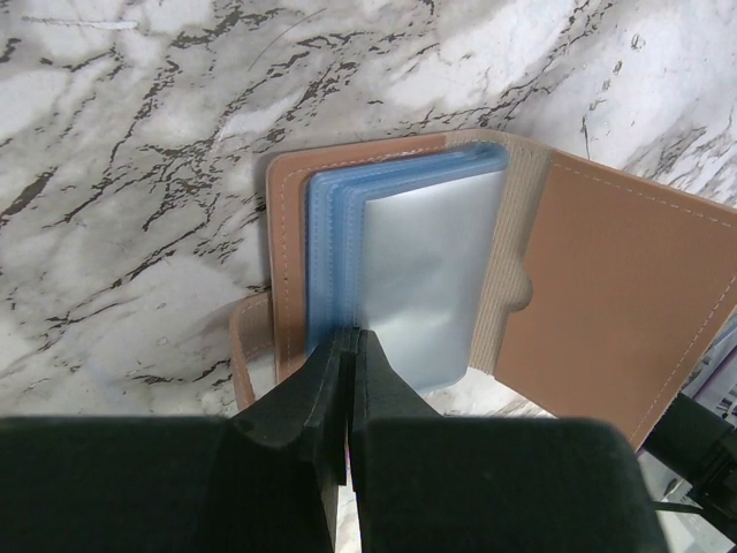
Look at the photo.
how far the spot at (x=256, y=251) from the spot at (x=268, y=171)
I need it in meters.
0.024m.
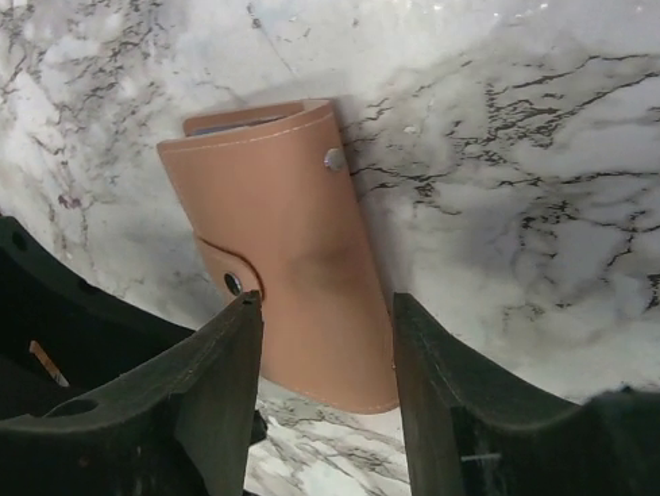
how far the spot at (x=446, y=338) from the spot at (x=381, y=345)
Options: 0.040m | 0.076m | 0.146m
0.076m
